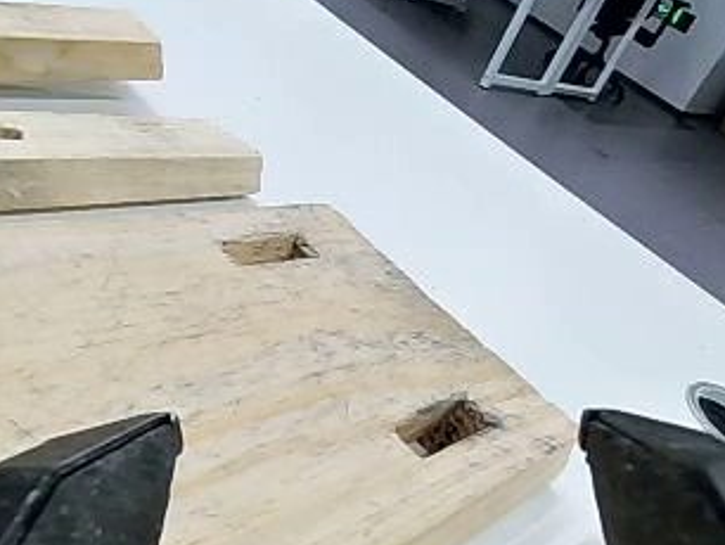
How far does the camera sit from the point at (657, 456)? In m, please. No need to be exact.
Approximately 0.08m

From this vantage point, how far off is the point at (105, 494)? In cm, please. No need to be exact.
Approximately 8cm

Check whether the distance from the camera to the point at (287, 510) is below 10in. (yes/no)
Yes

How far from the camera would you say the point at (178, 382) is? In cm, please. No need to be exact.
Approximately 18cm

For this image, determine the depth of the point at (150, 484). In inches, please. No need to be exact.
Approximately 4in

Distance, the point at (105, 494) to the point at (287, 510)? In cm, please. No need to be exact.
Approximately 8cm

